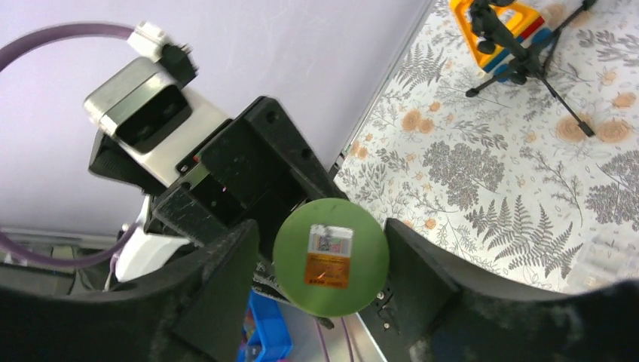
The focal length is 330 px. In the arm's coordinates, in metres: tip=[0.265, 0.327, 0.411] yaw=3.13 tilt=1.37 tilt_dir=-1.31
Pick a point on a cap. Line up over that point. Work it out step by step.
Cap: pixel (330, 254)
Spot straight below the gripper: (320, 224)
Offset right in the image ≈ 0.009 m
Offset up in the image ≈ -0.015 m
Image right, in the arm's axes = (cos(yaw), sin(yaw)) = (cos(3.13), sin(3.13)) = (-1.000, 0.012)
Image up, in the arm's axes = (-sin(yaw), cos(yaw)) = (-0.012, -1.000)
Move = offset right × image right + offset up × image up = 0.009 × (-1.000, 0.012) + (-0.015) × (-0.012, -1.000) = (-0.009, 0.015) m
Target = tip + move = (0.265, 0.327) + (-0.009, 0.015) = (0.256, 0.342) m
Length of the move = √((-0.009)² + 0.015²) = 0.017 m
Lined up before moving (within 0.02 m)? 0.017 < 0.02, so yes
